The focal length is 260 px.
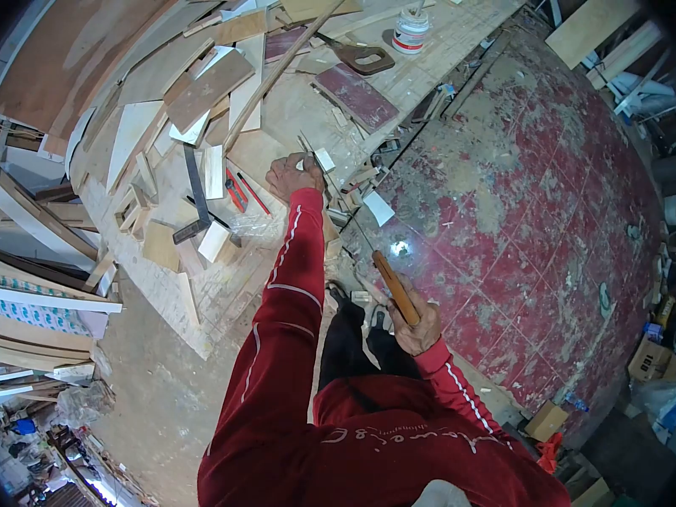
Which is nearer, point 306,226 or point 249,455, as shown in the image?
point 249,455

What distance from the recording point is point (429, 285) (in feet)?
3.779

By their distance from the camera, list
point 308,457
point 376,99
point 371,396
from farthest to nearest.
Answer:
point 376,99, point 371,396, point 308,457

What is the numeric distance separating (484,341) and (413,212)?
75.3 cm

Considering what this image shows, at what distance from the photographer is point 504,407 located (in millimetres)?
1207

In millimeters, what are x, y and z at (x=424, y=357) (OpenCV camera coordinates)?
(137, 164, 373)

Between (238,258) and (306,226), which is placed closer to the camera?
(306,226)

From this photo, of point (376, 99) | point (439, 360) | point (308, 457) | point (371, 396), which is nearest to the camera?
point (308, 457)

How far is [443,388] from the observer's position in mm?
350

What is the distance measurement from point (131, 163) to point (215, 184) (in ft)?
1.125

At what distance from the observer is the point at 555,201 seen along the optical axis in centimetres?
108.8

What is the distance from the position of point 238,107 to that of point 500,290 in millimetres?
1317

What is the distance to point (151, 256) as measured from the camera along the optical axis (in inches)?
23.07

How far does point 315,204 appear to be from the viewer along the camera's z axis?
458mm

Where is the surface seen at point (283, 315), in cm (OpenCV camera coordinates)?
(-6.7, 7.7, 31.1)

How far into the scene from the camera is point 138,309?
141.1 cm

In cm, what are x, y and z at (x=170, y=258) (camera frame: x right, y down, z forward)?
(-43.7, 1.1, 57.8)

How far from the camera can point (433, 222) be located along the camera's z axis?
3.702ft

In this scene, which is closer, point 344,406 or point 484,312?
point 344,406

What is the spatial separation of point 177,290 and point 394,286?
0.543m

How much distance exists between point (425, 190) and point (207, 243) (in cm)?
94.7

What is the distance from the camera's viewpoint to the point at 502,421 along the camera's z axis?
1220 millimetres

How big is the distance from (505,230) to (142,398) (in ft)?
9.033
